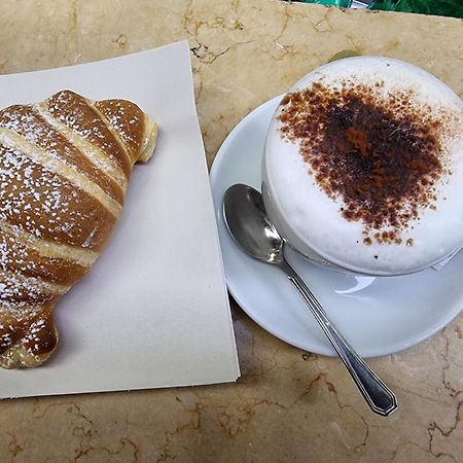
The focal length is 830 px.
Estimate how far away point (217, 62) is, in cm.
46.6
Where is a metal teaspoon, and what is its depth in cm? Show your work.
Pixel: (273, 252)
Edges: (227, 190), (390, 413)
Size in pixels = sqrt((390 - 227)**2 + (413 - 190)**2) = 276 px
Real size ~ 13.4 cm
Depth = focal length * real size / size in pixels = 830 * 13.4 / 276 = 40.3 cm
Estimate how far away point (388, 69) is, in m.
0.367
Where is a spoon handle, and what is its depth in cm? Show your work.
Pixel: (346, 353)
Edges: (282, 262), (391, 413)
Size in pixels = sqrt((391 - 282)**2 + (413 - 262)**2) = 186 px
Real size ~ 8.5 cm
Depth = focal length * real size / size in pixels = 830 * 8.5 / 186 = 37.9 cm
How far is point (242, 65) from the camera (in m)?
0.464
